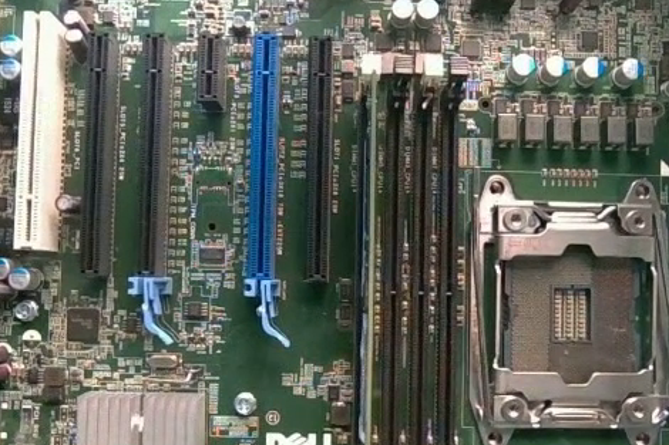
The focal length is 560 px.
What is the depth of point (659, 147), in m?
0.217
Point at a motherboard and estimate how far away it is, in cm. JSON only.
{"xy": [343, 208], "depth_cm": 21.5}
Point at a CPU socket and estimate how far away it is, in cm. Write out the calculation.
Pixel: (571, 333)
Edges: (572, 204), (572, 427)
Size in pixels = 427 − 204 = 223 px
Real size ≈ 8.4 cm
Depth = focal length × real size ÷ size in pixels = 560 × 8.4 ÷ 223 = 21.1 cm
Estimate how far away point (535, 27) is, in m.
0.218
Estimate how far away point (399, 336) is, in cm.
21.0
